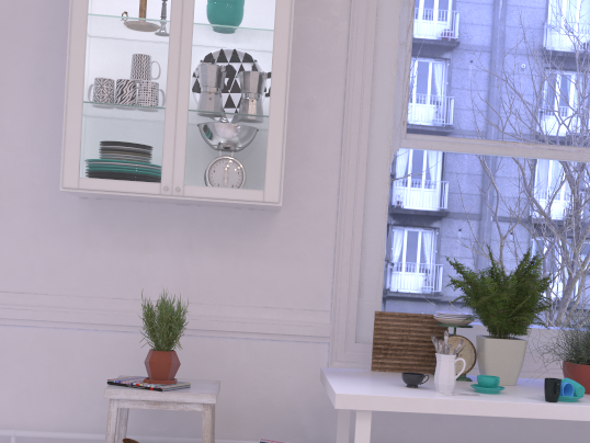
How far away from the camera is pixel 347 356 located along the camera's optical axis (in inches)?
161

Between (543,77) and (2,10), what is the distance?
7.53ft

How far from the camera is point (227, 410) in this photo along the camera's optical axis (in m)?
4.06

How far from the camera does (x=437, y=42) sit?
4.30m

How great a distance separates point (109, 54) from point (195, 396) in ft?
4.27

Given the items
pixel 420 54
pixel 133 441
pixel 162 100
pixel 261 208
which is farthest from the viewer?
pixel 420 54

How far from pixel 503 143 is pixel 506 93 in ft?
0.71

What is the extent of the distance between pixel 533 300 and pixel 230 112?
4.36ft

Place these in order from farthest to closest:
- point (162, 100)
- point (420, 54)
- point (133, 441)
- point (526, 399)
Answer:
point (420, 54) > point (162, 100) > point (133, 441) > point (526, 399)

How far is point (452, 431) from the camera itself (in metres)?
4.09

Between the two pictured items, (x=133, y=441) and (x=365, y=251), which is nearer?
(x=133, y=441)

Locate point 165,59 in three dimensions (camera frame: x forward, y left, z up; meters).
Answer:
(3.70, 0.48, 0.60)

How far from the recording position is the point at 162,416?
4046 mm

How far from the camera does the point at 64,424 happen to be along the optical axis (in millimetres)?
4031

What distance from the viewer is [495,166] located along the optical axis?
24.7 ft

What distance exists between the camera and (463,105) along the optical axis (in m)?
4.29

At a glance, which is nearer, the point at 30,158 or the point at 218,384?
the point at 218,384

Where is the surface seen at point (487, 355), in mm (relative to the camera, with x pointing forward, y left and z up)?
(3523, -708, -493)

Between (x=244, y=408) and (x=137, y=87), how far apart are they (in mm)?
1380

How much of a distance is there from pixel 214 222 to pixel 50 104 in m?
0.81

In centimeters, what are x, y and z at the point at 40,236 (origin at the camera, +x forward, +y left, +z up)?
(406, 104, -6)

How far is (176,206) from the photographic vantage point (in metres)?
4.08

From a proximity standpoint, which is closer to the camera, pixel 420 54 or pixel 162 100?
pixel 162 100
